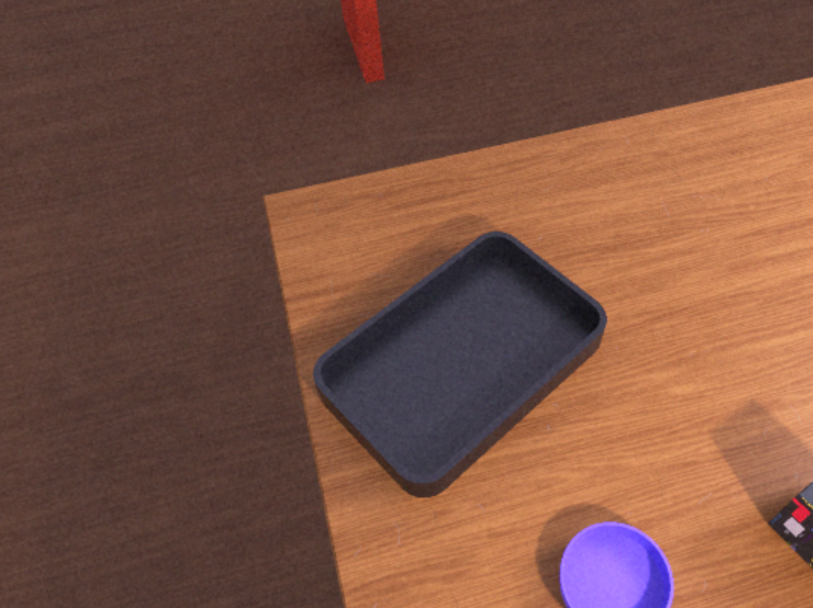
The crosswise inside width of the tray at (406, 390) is 0.121 meters.
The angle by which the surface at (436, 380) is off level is 0°.
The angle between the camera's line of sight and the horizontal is 56°.
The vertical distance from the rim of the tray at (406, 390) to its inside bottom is 0.023 meters.
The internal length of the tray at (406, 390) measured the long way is 0.193 meters.
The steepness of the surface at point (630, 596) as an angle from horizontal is 0°.
